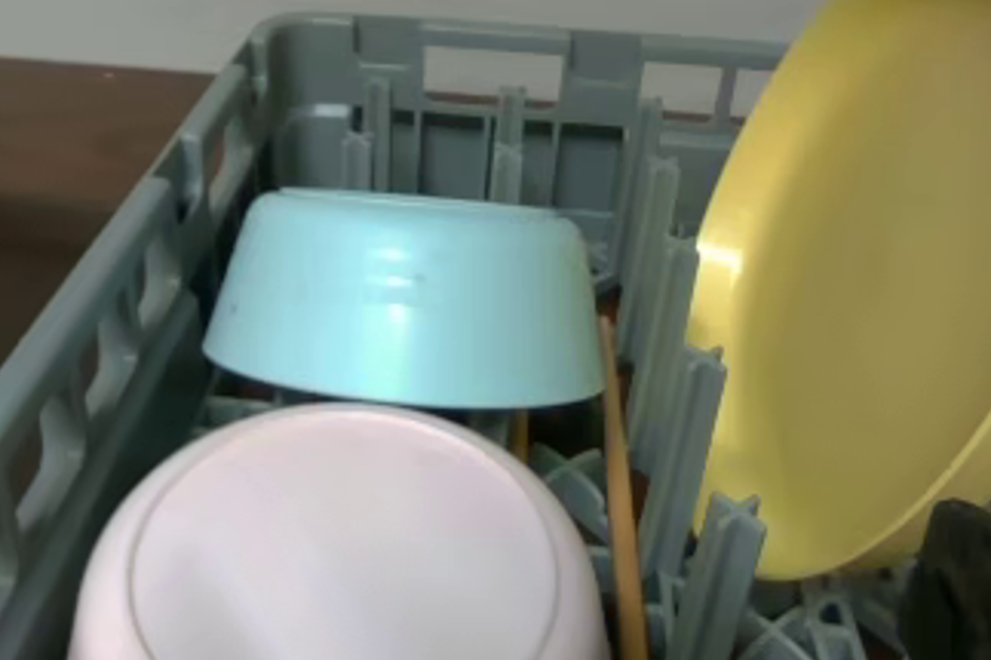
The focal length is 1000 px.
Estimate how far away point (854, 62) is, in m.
0.312
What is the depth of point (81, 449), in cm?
25.2
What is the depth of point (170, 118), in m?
0.579
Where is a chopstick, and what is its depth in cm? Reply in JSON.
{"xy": [633, 636], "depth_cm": 26.2}
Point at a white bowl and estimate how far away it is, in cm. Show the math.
Pixel: (339, 633)
Edge pixels: (81, 597), (596, 597)
Size in the image = 596 - 81 = 515 px
Real size ≈ 9.5 cm
Distance = focal length * real size / size in the image = 1000 * 9.5 / 515 = 18.4 cm
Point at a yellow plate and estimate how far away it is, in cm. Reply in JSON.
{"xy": [934, 204], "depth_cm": 26.5}
